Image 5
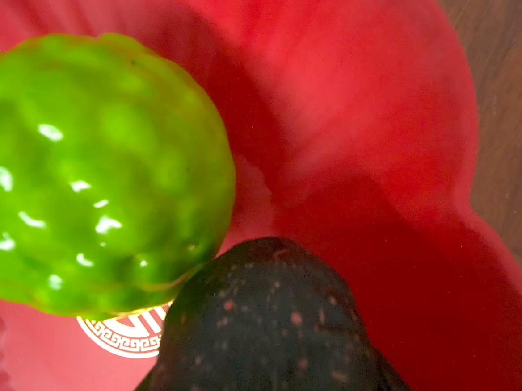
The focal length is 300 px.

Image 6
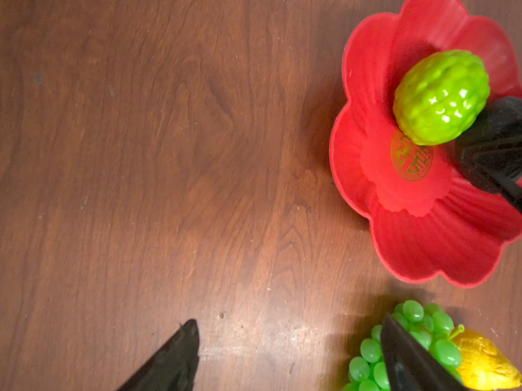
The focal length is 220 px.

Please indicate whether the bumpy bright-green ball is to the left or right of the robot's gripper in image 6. right
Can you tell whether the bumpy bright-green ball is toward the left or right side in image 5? left
